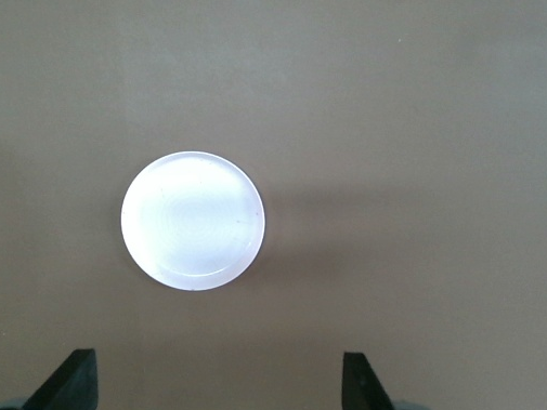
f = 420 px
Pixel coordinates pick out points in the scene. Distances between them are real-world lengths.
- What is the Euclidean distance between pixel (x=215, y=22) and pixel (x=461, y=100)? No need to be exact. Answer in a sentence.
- Between pixel (x=215, y=22) and pixel (x=461, y=100), the distance is 328 mm.
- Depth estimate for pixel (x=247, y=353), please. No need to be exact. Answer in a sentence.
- Looking through the camera, pixel (x=247, y=353) is about 593 mm away.
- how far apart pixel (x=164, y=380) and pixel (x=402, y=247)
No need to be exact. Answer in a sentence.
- The straight-line distance between pixel (x=164, y=380) and pixel (x=402, y=247) is 386 mm.
